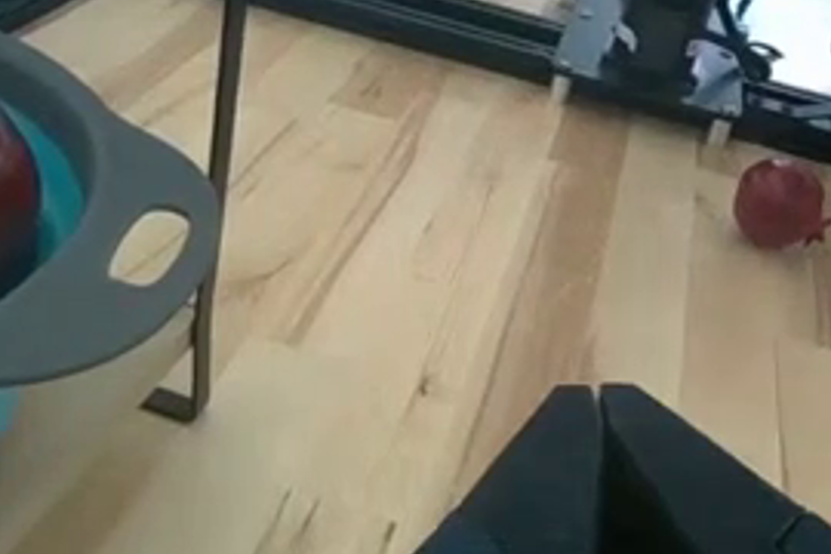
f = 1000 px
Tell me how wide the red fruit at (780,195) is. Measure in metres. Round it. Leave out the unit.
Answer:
0.05
